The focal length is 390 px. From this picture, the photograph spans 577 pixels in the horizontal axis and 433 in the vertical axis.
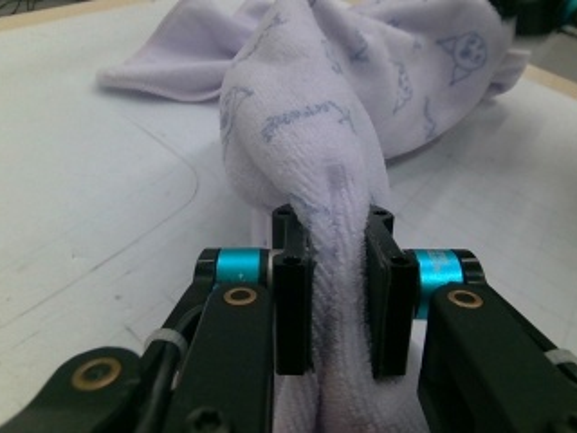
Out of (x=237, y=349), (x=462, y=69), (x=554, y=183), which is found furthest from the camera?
(x=554, y=183)

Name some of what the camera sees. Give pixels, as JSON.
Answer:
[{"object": "towel", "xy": [359, 82]}]

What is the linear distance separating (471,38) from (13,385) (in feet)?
0.86

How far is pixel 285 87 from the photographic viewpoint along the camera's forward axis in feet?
0.36

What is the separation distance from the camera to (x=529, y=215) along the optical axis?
0.23 meters

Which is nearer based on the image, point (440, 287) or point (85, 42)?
point (440, 287)

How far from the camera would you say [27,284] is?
158 millimetres

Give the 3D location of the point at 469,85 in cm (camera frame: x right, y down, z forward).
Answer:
(10.7, -7.7, 22.8)

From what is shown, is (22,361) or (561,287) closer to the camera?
(22,361)

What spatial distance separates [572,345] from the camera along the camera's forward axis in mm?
176

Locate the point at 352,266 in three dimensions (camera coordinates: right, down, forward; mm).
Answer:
(15, 12, 92)

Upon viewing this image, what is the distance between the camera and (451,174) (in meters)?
0.25

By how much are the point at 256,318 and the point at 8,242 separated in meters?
0.16

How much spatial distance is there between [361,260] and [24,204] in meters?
0.17

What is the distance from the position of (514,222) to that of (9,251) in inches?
10.24

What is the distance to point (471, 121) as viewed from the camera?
0.30 meters

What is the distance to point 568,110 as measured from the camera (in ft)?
1.13

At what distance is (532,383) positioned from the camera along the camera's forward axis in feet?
0.17
